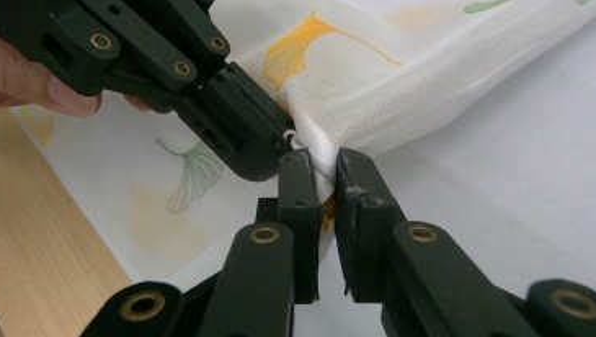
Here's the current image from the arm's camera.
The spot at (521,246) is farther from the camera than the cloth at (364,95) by 20 mm.
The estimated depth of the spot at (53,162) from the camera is 218 mm.
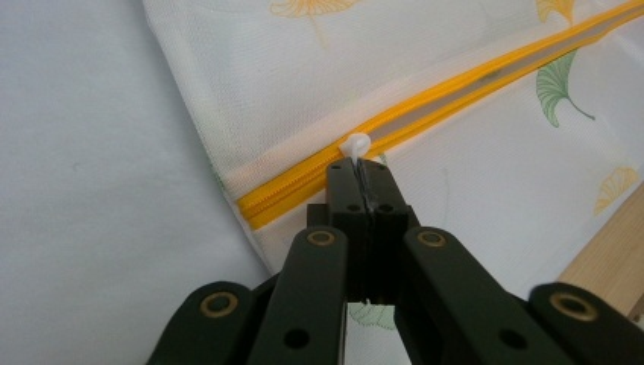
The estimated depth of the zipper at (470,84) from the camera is 177 mm.
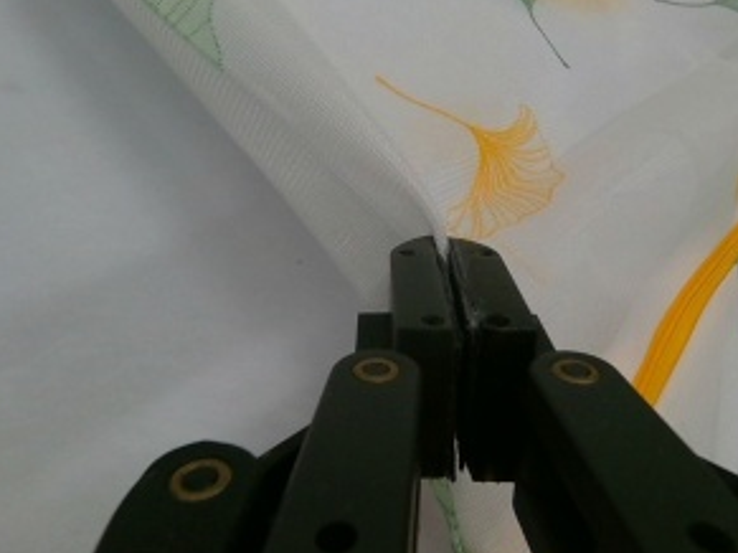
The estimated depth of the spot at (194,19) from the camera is 118 mm.
